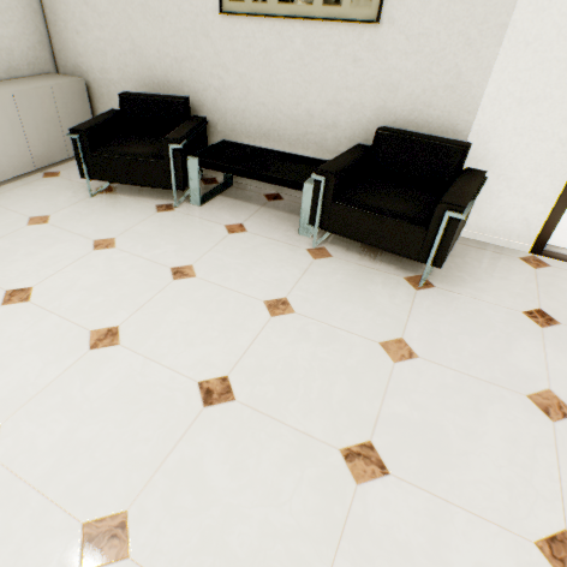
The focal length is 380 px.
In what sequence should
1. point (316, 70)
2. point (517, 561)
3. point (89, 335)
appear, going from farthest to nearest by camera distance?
point (316, 70) → point (89, 335) → point (517, 561)

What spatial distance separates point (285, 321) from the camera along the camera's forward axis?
2368 millimetres

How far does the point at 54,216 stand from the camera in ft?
10.4

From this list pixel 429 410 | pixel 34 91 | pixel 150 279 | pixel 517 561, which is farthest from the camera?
pixel 34 91

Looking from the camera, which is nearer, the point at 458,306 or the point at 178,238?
the point at 458,306

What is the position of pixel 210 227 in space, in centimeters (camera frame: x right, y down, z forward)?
(-63, -48, 322)

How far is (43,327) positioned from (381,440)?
6.32ft

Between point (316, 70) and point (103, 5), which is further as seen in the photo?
point (103, 5)

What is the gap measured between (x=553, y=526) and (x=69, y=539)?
1.82 m

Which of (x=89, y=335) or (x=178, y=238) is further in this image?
(x=178, y=238)

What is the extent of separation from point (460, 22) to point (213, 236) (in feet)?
7.46

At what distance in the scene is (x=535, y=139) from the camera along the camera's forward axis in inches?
114

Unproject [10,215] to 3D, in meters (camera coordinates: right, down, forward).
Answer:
(-2.37, -0.59, 3.12)

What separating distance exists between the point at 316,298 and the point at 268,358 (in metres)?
0.63

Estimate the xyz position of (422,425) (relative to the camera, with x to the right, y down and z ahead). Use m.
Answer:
(0.64, 0.67, 1.87)

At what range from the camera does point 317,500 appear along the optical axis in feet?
5.07

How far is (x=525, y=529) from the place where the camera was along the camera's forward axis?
1.55 meters

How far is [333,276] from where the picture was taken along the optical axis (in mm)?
2791

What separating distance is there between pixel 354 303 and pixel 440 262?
630 millimetres

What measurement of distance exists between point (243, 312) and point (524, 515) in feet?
5.27

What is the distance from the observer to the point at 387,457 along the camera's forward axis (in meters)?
1.73

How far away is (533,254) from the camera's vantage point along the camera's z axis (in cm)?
327

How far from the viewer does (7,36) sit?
3.66 m
